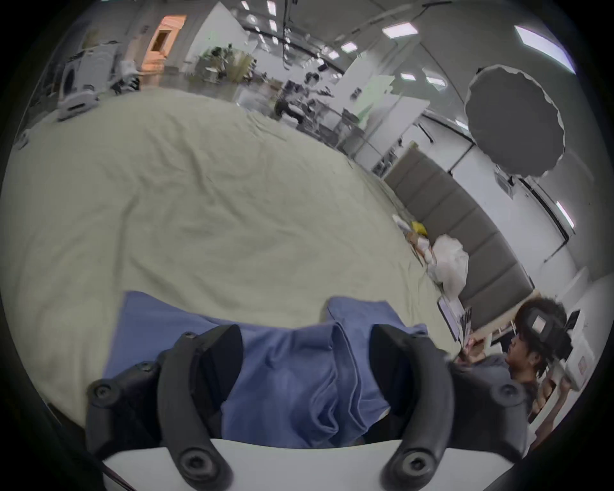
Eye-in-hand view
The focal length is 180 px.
Looking at this photo, what's the depth of pixel (226, 156)? Roughly is fine. Don't use digits.
Answer: thirty-five centimetres
Work out which of pixel (400, 110) and pixel (390, 226) is closer to the camera.
Answer: pixel (390, 226)
Need the camera-distance difference: pixel (218, 103) minus pixel (323, 281). Roughly is fine. Don't use digits.
Answer: thirty-three centimetres
How far is pixel (181, 127) from where the picture was taken? Roughly is fine. Don't use digits.
Answer: thirty-three centimetres
What depth would a depth sensor at the camera report for pixel (341, 211)? Roughly is fine. Don't use digits.
Answer: forty-seven centimetres
how far is pixel (323, 281) from pixel (390, 226) in real life
Roughly is fine. Don't use digits.
Answer: forty-seven centimetres
